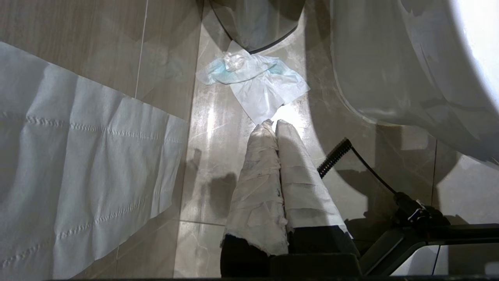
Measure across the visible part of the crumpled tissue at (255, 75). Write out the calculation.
Physical span ≈ 14.0 cm
Opposite edges: (237, 100), (271, 56)
Span in the image = √((271 − 237)² + (100 − 56)²) = 56 px
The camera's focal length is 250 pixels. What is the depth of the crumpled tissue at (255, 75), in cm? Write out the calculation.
Depth = focal length × physical span ÷ span in the image = 250 × 14.0 ÷ 56 = 62.5 cm
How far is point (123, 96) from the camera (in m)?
0.165
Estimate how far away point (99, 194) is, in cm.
15.2
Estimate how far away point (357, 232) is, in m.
0.621
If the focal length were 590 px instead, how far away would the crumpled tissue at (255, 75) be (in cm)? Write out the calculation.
Depth = focal length × physical span ÷ span in the image = 590 × 14.0 ÷ 56 = 147.5 cm
